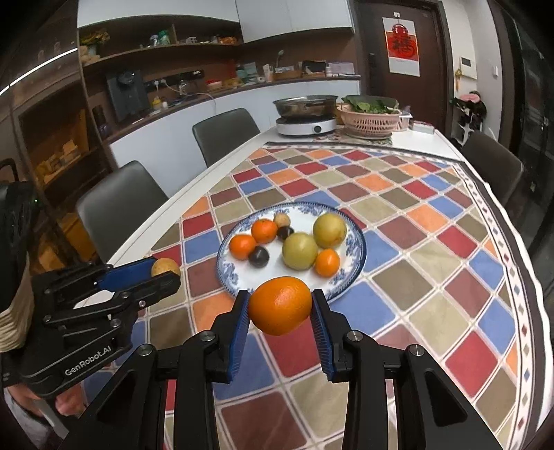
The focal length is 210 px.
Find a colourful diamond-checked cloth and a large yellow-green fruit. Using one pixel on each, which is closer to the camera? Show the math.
Colourful diamond-checked cloth: pixel (445, 280), depth ≈ 22.4 cm
Large yellow-green fruit: pixel (329, 227), depth ≈ 27.9 cm
Depths: 22.4 < 27.9
Closer: colourful diamond-checked cloth
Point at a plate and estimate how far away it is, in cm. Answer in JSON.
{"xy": [235, 274], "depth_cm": 28.6}
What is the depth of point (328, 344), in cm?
7.2
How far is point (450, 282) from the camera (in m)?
0.220
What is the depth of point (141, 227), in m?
0.447
